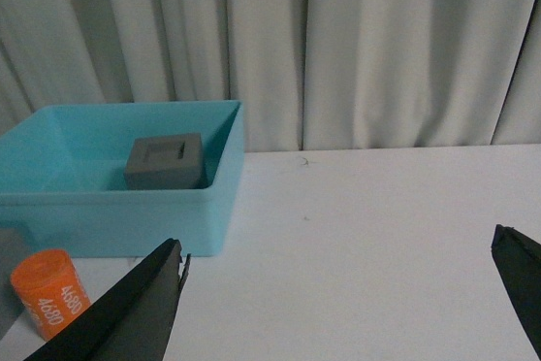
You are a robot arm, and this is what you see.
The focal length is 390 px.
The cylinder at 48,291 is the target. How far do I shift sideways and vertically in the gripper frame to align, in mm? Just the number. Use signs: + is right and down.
[-222, 204]
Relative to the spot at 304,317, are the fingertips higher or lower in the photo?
higher
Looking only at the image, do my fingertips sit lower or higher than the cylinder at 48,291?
higher
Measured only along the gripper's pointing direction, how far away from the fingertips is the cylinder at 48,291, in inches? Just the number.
6.1
